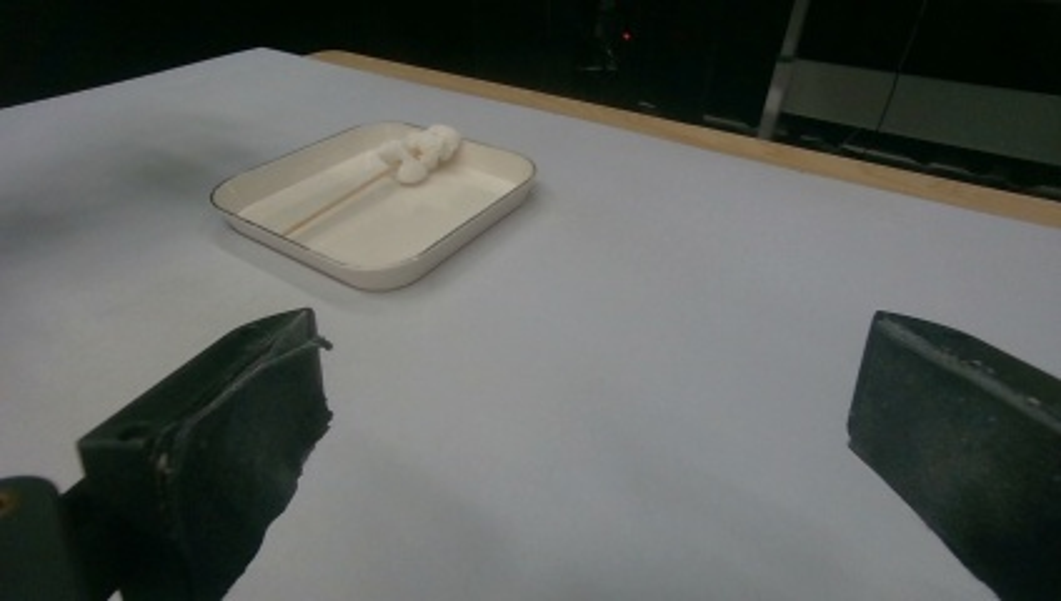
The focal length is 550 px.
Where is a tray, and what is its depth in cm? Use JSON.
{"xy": [376, 271], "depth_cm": 25.2}
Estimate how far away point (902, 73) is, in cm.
143.9
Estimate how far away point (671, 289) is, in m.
0.27
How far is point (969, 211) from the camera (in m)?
0.33
